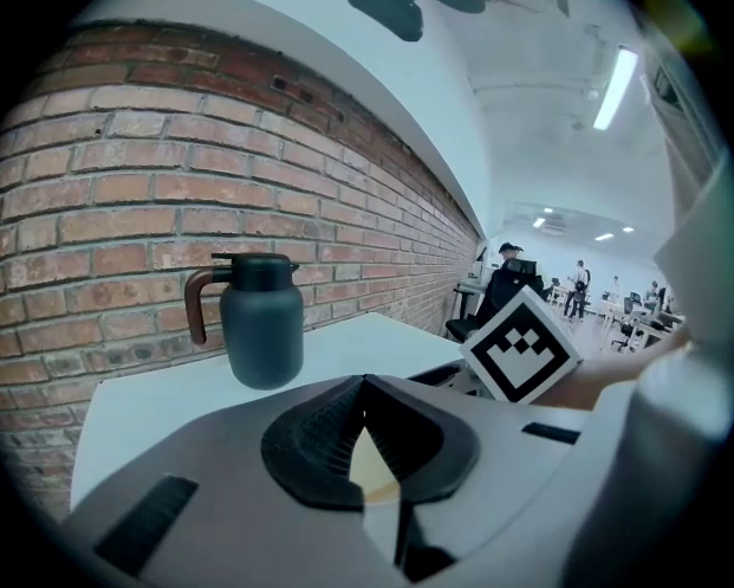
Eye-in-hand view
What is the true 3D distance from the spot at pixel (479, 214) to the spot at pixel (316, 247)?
about 174.0 cm

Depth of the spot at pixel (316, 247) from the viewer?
about 44.6 cm

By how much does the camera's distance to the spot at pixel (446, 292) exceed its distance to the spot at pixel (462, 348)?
about 141.3 cm

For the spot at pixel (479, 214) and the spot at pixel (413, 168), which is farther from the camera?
the spot at pixel (479, 214)

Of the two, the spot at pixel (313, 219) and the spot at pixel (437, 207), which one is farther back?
the spot at pixel (437, 207)

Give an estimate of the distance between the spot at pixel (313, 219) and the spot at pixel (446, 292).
about 141.4 cm

